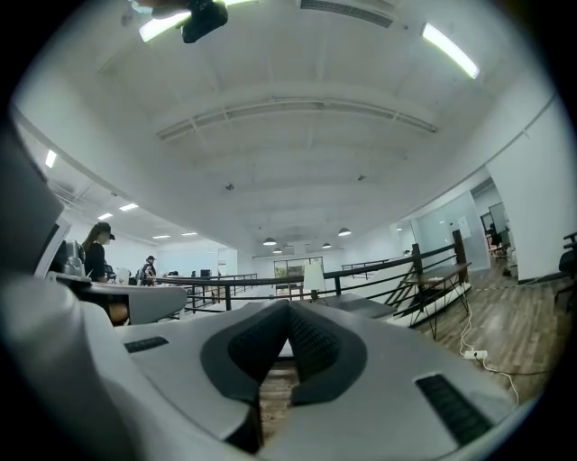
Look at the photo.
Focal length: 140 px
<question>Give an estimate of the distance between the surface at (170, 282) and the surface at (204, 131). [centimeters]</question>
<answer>The distance is about 266.7 cm.</answer>
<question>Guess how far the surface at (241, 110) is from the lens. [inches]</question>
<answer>Around 64.3 in.</answer>
